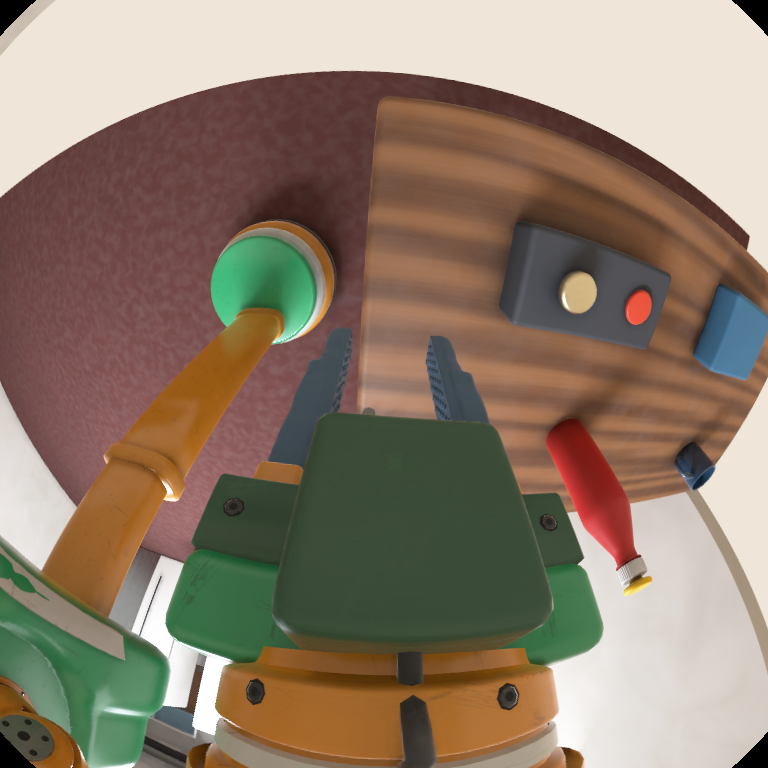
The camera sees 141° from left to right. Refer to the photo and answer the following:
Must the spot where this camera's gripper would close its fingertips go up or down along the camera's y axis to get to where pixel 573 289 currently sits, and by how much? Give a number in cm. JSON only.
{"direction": "up", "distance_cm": 5.3}

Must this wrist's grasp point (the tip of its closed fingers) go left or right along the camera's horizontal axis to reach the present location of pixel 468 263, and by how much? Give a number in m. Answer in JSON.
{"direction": "right", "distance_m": 0.074}

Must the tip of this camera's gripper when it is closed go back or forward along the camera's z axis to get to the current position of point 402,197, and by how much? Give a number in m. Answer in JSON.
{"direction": "forward", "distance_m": 0.066}

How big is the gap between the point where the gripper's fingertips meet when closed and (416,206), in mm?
151

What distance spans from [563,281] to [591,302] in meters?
0.032

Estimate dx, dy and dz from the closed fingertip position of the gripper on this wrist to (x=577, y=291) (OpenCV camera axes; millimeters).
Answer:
(149, -52, 39)

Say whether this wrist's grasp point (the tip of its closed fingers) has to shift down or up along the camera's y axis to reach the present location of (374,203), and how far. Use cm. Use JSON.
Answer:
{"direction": "up", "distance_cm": 13.4}

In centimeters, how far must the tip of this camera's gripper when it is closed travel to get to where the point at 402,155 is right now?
17.6

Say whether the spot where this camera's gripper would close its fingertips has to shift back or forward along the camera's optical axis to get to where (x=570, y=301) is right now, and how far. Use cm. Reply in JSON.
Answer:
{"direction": "forward", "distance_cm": 4.3}

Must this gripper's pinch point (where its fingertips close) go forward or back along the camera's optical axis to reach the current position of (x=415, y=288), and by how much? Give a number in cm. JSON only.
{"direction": "forward", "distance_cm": 11.1}

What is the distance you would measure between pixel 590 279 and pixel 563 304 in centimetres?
3.2

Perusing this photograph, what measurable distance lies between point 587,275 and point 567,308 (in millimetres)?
32

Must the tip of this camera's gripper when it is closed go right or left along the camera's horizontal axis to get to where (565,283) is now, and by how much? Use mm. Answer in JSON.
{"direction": "right", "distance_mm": 137}

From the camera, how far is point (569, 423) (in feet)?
1.146

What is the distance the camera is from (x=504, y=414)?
0.356 m

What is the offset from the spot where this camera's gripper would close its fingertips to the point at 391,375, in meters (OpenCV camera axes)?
(0.005, 0.012, 0.162)

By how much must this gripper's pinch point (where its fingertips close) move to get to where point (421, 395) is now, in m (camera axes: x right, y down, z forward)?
(0.038, 0.033, 0.175)

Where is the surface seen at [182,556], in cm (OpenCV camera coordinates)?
(-215.0, 184.1, 249.1)

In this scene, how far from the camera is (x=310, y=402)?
10.4 cm

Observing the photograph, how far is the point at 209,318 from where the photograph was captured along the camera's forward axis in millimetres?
1107
